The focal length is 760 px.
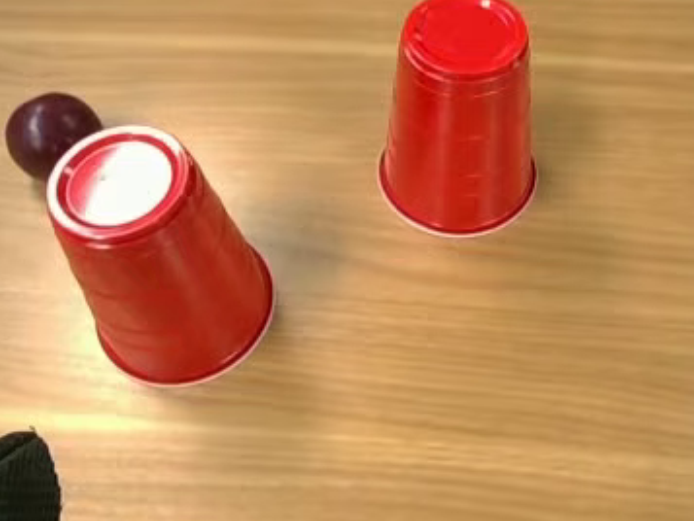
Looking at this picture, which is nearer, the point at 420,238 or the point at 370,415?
the point at 370,415

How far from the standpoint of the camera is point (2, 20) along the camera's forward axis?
562 millimetres

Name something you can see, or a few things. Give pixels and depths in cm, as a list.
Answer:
- ball (51, 135): 44.6 cm

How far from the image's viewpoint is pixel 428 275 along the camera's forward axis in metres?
0.42

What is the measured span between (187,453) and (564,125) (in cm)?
29.3

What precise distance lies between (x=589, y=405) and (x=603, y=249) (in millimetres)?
93

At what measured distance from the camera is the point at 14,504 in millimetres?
93

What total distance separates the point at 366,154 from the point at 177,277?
172 mm

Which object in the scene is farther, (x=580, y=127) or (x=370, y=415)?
(x=580, y=127)

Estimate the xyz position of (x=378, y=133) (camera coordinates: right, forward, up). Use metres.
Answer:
(0.021, 0.478, 0.082)

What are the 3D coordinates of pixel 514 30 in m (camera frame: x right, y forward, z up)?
(0.082, 0.358, 0.113)

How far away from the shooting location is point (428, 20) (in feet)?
1.20

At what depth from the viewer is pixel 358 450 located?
0.38 m

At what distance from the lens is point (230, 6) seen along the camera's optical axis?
55.0cm

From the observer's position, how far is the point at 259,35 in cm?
53.2

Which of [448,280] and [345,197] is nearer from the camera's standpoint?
[448,280]

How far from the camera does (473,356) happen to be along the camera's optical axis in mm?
395

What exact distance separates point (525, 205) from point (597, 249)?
4.9 centimetres
